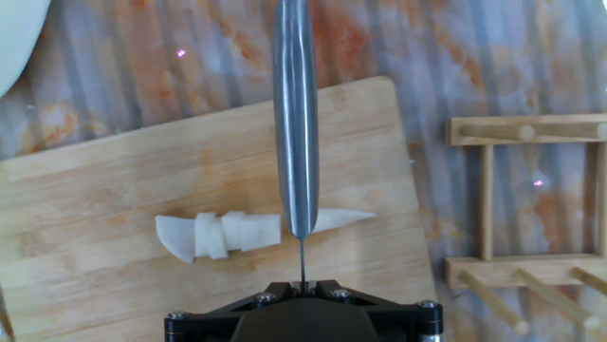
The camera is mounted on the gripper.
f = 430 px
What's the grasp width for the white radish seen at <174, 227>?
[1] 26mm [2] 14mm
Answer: [1] 26mm
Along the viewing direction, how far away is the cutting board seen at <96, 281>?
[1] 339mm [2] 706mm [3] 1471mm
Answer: [1] 339mm
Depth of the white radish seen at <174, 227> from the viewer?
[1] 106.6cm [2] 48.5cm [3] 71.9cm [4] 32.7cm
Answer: [4] 32.7cm
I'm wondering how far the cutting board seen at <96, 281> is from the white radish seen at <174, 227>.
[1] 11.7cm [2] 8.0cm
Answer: [2] 8.0cm
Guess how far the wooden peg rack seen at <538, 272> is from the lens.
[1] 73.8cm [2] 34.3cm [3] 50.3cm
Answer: [2] 34.3cm
